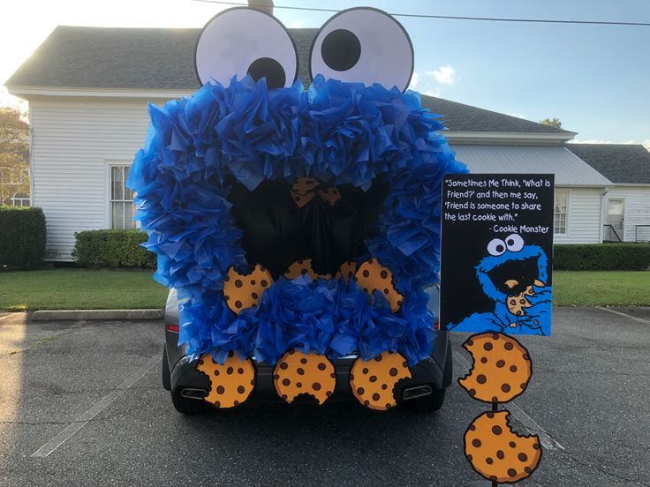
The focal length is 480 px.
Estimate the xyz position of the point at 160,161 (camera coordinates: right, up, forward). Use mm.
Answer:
(-900, 447, 2619)

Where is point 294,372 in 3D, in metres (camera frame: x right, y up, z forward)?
(-0.18, -0.77, 2.83)

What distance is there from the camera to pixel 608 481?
2.86 metres

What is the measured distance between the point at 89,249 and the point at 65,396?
29.3 feet

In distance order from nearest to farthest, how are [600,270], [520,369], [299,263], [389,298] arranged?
[520,369] < [389,298] < [299,263] < [600,270]

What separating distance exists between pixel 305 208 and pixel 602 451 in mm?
2658

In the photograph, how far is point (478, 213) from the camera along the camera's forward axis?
260cm

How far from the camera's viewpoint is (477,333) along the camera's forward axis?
259 cm

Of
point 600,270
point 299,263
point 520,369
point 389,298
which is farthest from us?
point 600,270

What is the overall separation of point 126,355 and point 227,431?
2.52m

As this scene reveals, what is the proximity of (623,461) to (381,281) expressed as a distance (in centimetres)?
197

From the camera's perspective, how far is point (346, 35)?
127 inches

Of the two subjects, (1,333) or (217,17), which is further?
(1,333)

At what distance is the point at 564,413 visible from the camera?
391 centimetres

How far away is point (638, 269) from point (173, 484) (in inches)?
657

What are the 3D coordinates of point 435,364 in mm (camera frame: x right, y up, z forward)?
(729, -798, 3150)

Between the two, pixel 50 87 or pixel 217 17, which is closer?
pixel 217 17

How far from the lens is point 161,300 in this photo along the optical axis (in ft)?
26.5

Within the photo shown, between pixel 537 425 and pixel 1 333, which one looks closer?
pixel 537 425

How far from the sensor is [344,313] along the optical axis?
292cm

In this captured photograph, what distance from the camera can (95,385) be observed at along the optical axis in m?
4.47

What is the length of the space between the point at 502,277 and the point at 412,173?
772 mm

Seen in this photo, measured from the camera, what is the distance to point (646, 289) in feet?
34.1
